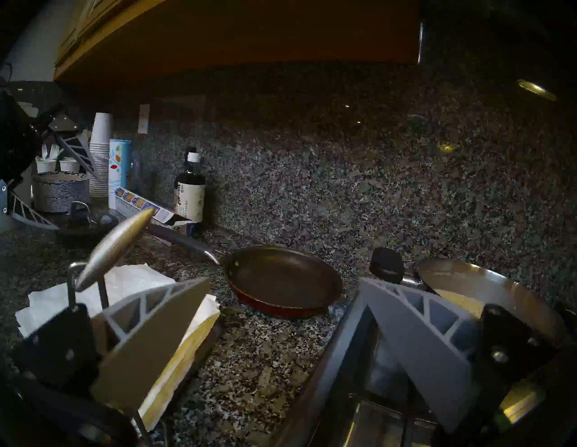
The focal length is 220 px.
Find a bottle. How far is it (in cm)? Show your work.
Pixel: (189, 183)
Endpoints: (174, 188), (204, 191)
Size in pixels = sqrt((204 - 174)^2 + (191 - 188)^2) = 30 px
Physical size ≈ 7.5 cm
Depth = focal length * physical size / size in pixels = 220 * 7.5 / 30 = 55.0 cm
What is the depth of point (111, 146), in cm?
57.8
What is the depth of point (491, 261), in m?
0.35
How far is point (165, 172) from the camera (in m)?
0.74
